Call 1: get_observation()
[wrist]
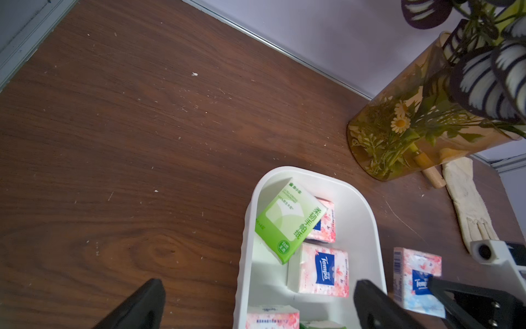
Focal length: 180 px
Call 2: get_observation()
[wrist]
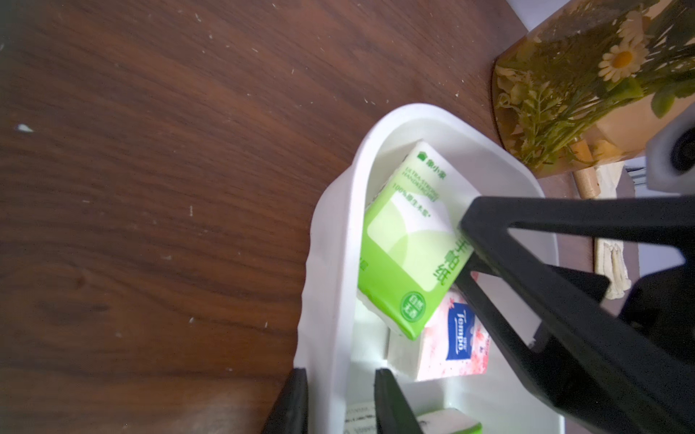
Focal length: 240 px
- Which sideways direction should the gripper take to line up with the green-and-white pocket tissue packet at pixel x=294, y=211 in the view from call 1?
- Right
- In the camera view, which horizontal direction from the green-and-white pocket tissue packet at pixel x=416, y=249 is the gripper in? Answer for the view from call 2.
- Left
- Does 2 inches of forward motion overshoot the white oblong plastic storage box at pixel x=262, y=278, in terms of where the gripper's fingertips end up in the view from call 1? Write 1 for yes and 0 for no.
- 0
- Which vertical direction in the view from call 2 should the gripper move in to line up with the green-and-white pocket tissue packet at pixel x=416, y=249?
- Up
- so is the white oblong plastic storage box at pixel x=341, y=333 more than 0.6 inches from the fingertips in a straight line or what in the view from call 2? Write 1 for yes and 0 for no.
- 1
